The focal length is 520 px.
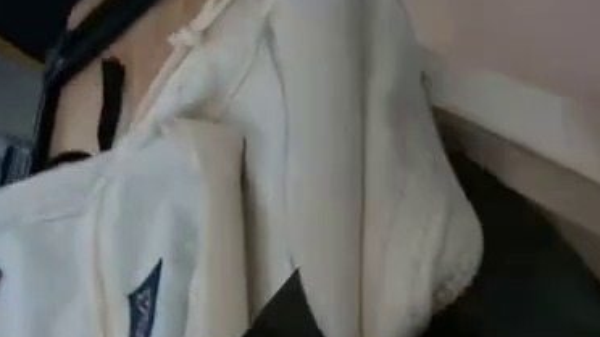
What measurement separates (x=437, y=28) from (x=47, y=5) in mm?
1316

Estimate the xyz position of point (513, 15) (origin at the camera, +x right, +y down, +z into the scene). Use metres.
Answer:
(0.124, -0.089, 0.311)

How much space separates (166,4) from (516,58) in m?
0.437

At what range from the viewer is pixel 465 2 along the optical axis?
338 mm

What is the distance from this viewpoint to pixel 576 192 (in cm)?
11.1

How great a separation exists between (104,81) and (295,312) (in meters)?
0.621

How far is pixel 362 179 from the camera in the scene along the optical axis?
9.7 centimetres

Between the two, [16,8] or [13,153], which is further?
[13,153]

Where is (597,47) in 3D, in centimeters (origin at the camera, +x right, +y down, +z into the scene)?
(15.0, -6.1, 27.0)

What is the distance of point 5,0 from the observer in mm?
1361

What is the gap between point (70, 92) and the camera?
71.1cm

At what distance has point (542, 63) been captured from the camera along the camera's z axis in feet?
0.936

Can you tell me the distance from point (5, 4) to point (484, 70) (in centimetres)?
144.3

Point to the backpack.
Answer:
(294, 181)

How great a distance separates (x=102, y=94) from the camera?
0.627m

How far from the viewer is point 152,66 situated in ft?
1.863
